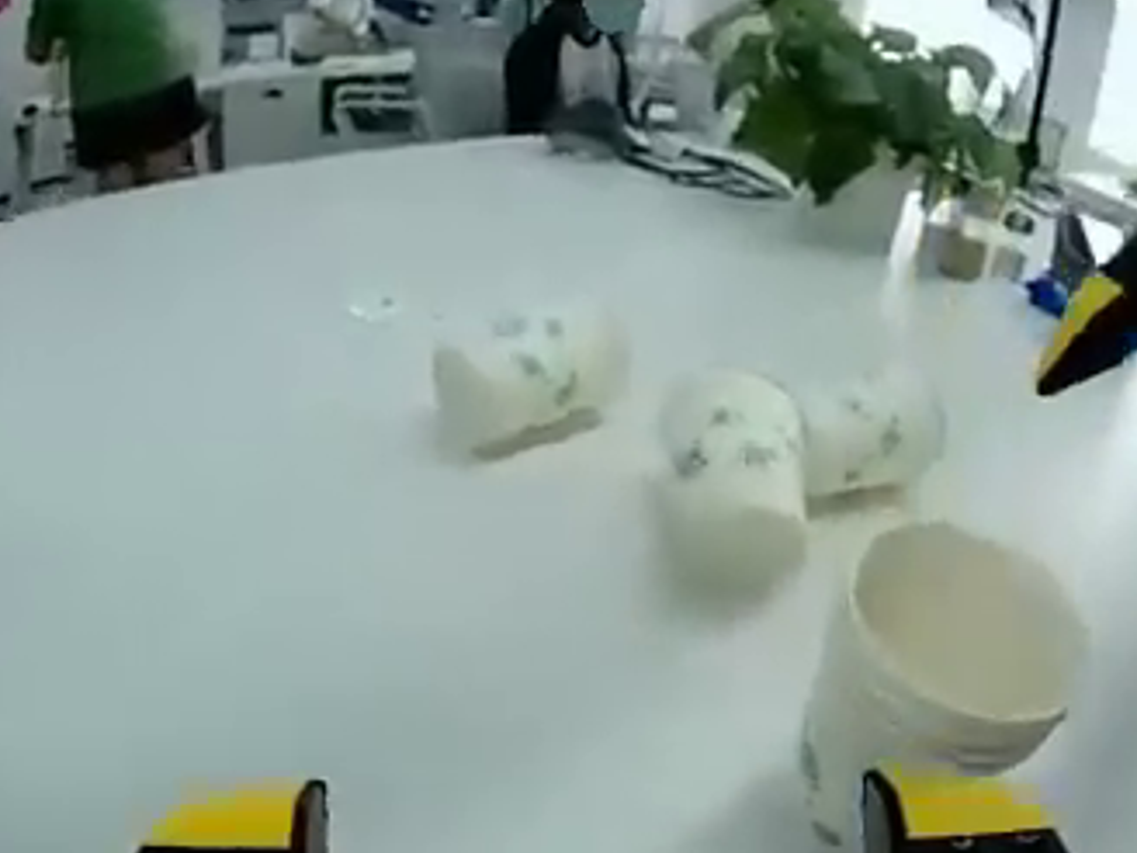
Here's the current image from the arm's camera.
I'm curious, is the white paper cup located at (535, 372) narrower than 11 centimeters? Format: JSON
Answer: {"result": true}
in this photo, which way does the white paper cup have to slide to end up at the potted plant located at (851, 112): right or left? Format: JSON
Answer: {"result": "right"}
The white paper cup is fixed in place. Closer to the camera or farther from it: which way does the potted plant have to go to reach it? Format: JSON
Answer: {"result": "closer"}
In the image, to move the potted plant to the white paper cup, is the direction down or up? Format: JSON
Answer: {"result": "down"}
